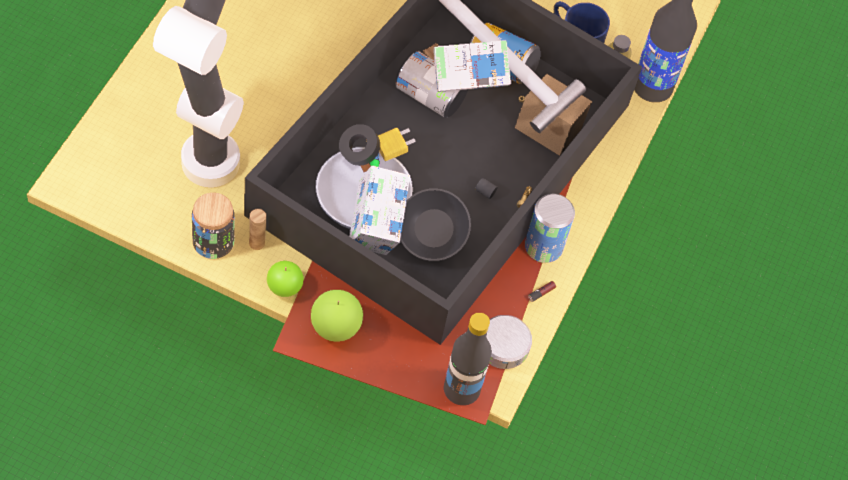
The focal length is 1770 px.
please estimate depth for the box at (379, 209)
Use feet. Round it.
~9 feet.
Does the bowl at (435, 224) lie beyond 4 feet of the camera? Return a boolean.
True
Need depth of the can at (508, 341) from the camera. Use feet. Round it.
~9 feet.
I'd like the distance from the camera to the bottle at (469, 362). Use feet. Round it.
~9 feet.
